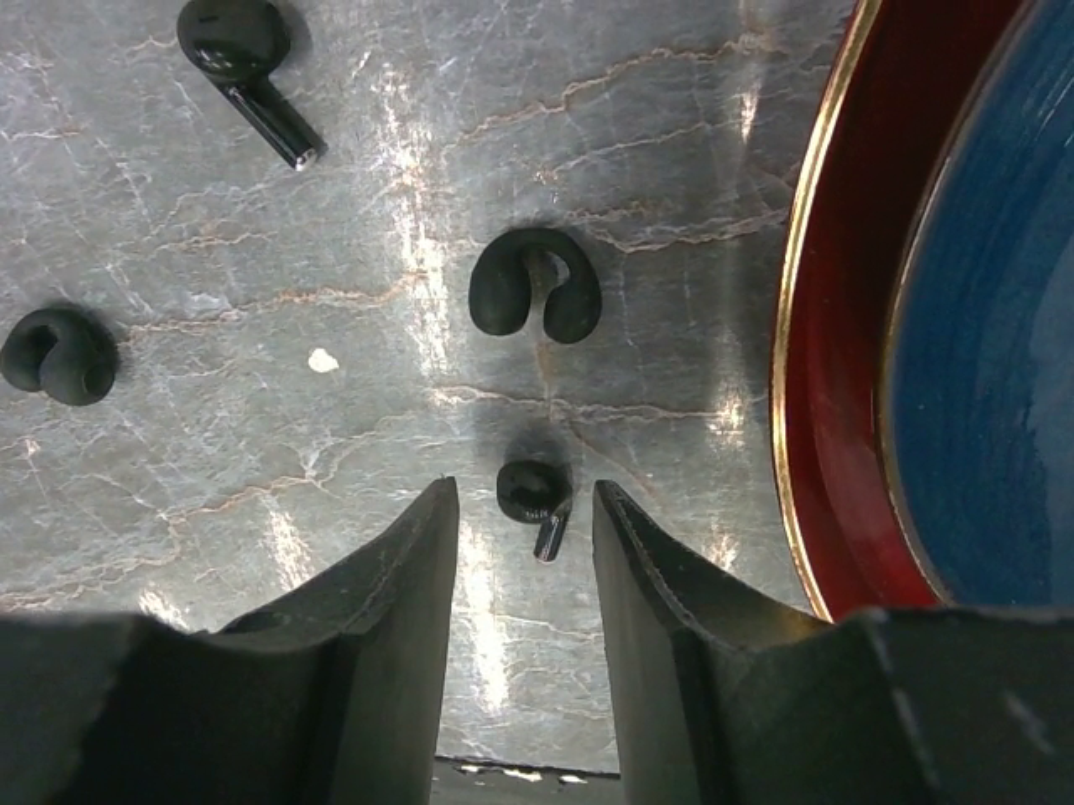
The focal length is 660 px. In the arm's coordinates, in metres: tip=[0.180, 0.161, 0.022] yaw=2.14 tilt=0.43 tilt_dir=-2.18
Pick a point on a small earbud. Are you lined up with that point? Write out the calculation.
Small earbud: at (534, 500)
Going straight down, the gripper lands at: (528, 484)
Offset right in the picture ≈ 0.002 m
Offset up in the picture ≈ -0.002 m
Picture right, in the arm's axes = (cos(yaw), sin(yaw)) = (cos(2.14), sin(2.14)) = (-0.539, 0.842)
Picture up, in the arm's axes = (-sin(yaw), cos(yaw)) = (-0.842, -0.539)
Move = offset right · picture right + offset up · picture up = 0.002 · (-0.539, 0.842) + (-0.002) · (-0.842, -0.539) = (0.001, 0.003) m
Goal = tip + move = (0.180, 0.161) + (0.001, 0.003) = (0.181, 0.164) m
Distance to move = √(0.001² + 0.003²) = 0.003 m
Lined up (within 0.02 m)? 0.003 < 0.02, so yes
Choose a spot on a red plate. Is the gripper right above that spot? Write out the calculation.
Red plate: at (831, 336)
Going straight down, the gripper lands at: (528, 484)
Offset right in the picture ≈ 0.061 m
Offset up in the picture ≈ 0.039 m
Picture right, in the arm's axes = (cos(yaw), sin(yaw)) = (cos(2.14), sin(2.14)) = (-0.539, 0.842)
Picture up, in the arm's axes = (-sin(yaw), cos(yaw)) = (-0.842, -0.539)
Move = offset right · picture right + offset up · picture up = 0.061 · (-0.539, 0.842) + 0.039 · (-0.842, -0.539) = (-0.066, 0.030) m
Goal = tip + move = (0.180, 0.161) + (-0.066, 0.030) = (0.114, 0.191) m
Distance to move = √((-0.066)² + 0.030²) = 0.072 m
Lined up (within 0.02 m)? 0.072 ≥ 0.02, so no
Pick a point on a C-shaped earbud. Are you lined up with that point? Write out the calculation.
C-shaped earbud: at (500, 289)
Going straight down, the gripper lands at: (528, 484)
Offset right in the picture ≈ -0.003 m
Offset up in the picture ≈ 0.048 m
Picture right, in the arm's axes = (cos(yaw), sin(yaw)) = (cos(2.14), sin(2.14)) = (-0.539, 0.842)
Picture up, in the arm's axes = (-sin(yaw), cos(yaw)) = (-0.842, -0.539)
Move = offset right · picture right + offset up · picture up = -0.003 · (-0.539, 0.842) + 0.048 · (-0.842, -0.539) = (-0.039, -0.028) m
Goal = tip + move = (0.180, 0.161) + (-0.039, -0.028) = (0.141, 0.133) m
Distance to move = √((-0.039)² + (-0.028)²) = 0.048 m
Lined up (within 0.02 m)? 0.048 ≥ 0.02, so no
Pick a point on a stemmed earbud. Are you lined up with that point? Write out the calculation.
Stemmed earbud: at (249, 67)
Going straight down, the gripper lands at: (528, 484)
Offset right in the picture ≈ -0.050 m
Offset up in the picture ≈ 0.088 m
Picture right, in the arm's axes = (cos(yaw), sin(yaw)) = (cos(2.14), sin(2.14)) = (-0.539, 0.842)
Picture up, in the arm's axes = (-sin(yaw), cos(yaw)) = (-0.842, -0.539)
Move = offset right · picture right + offset up · picture up = -0.050 · (-0.539, 0.842) + 0.088 · (-0.842, -0.539) = (-0.047, -0.090) m
Goal = tip + move = (0.180, 0.161) + (-0.047, -0.090) = (0.133, 0.071) m
Distance to move = √((-0.047)² + (-0.090)²) = 0.102 m
Lined up (within 0.02 m)? 0.102 ≥ 0.02, so no
